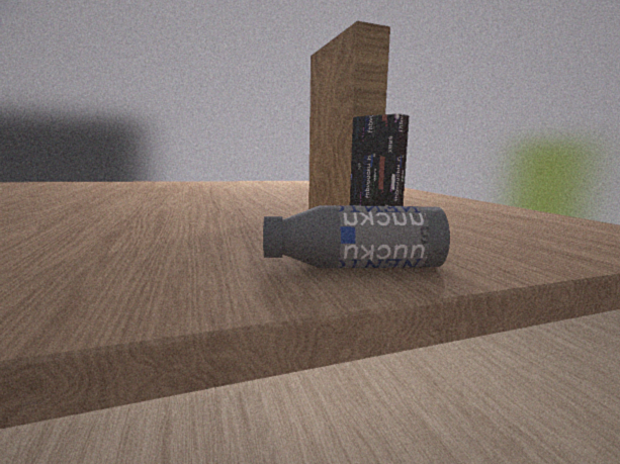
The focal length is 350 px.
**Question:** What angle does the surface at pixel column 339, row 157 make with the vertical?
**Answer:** approximately 0°

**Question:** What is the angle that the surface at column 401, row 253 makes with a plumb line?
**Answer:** approximately 17°

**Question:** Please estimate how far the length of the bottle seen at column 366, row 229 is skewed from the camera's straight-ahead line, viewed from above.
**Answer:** approximately 86°

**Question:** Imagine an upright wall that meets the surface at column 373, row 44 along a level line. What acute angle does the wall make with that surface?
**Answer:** approximately 0°

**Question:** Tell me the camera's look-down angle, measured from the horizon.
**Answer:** approximately 13°

